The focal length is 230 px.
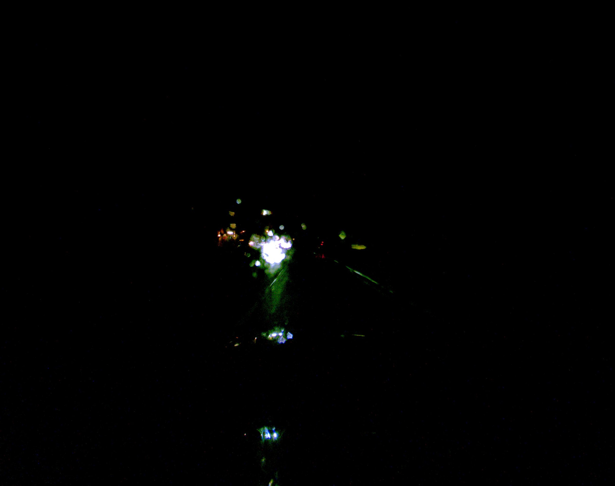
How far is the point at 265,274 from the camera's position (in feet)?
37.4

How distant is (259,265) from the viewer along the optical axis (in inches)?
660

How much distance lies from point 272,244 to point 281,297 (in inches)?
2139

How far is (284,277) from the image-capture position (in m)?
10.6

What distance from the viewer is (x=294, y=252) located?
77.4m

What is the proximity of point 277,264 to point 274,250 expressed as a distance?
43462 mm

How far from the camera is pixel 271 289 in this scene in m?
7.74

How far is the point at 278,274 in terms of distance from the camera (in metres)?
11.4

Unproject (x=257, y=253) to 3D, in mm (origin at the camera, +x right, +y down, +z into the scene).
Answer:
(-7686, 1614, 32616)

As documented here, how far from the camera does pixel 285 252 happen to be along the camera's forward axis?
77.0 m

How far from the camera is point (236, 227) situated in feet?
227

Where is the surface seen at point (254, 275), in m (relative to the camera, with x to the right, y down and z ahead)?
(-2.78, 1.62, 11.15)

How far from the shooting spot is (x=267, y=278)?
33.6 ft

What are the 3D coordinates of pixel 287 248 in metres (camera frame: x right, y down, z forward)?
(-8.13, 2.26, 77.18)
